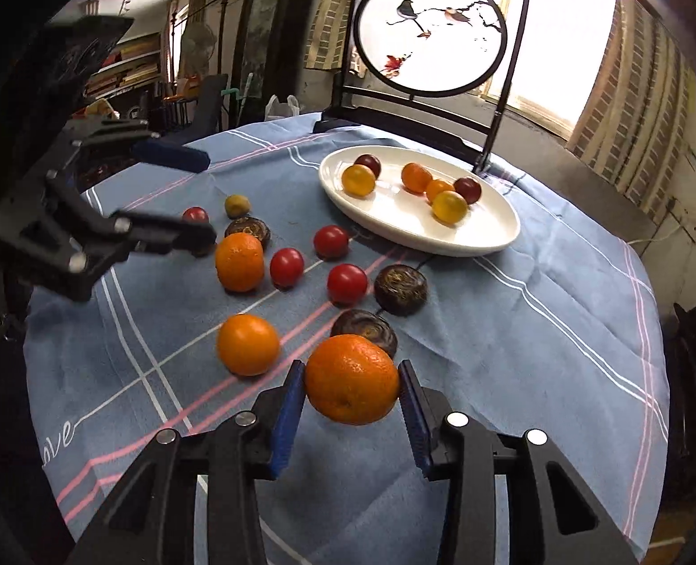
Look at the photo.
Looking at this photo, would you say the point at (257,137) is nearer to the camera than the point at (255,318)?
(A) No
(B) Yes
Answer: A
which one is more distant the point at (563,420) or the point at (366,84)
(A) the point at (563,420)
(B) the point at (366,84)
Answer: B
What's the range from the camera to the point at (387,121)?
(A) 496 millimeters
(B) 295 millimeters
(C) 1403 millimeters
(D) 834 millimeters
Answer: A
